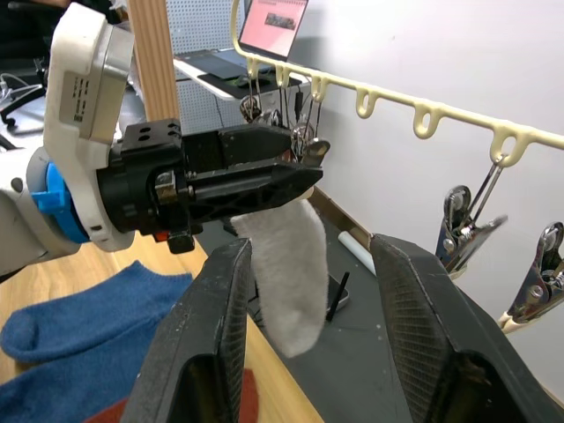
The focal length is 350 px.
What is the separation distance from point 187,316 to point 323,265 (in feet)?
0.605

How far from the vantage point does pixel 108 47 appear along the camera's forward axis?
0.137m

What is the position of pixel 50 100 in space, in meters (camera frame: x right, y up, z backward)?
(-0.091, 0.042, -0.134)

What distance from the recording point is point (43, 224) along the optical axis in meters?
0.172

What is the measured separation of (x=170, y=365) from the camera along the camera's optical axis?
5.8cm

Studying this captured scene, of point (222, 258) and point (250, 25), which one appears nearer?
point (222, 258)

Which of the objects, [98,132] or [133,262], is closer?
[98,132]

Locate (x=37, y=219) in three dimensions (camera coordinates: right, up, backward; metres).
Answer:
(-0.122, -0.007, -0.170)

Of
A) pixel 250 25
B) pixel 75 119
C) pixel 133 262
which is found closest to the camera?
pixel 75 119

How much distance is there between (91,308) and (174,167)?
27.4 centimetres

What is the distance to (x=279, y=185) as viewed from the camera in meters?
0.172

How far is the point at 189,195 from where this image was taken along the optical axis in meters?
0.168

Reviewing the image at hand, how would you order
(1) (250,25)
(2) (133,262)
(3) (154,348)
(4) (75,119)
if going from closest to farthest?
(3) (154,348) < (4) (75,119) < (2) (133,262) < (1) (250,25)

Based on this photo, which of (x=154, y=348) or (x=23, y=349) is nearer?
(x=154, y=348)

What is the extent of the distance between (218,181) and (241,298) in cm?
10.1

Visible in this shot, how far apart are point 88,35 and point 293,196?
0.363 feet

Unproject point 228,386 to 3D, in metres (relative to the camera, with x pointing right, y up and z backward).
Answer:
(-0.010, -0.034, -0.065)

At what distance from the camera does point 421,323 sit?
0.069m

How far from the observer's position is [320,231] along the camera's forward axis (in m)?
0.233

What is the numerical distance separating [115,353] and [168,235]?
21.0 cm

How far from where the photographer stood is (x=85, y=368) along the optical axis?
1.007ft

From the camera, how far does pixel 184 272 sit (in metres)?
0.413

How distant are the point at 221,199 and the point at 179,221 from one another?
26 mm
